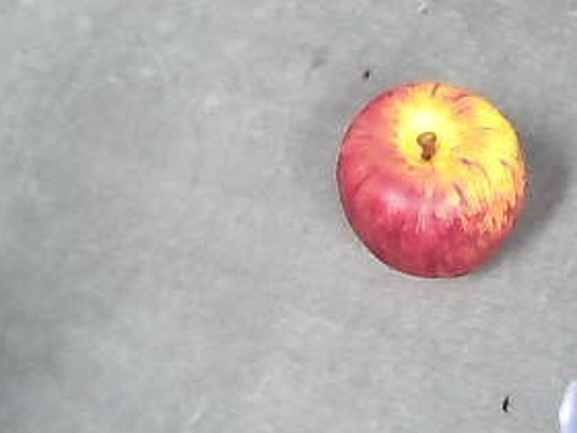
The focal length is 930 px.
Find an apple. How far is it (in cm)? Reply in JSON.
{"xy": [431, 168], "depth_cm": 33.9}
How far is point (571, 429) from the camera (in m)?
0.134
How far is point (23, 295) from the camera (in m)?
0.425
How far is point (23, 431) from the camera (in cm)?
39.8
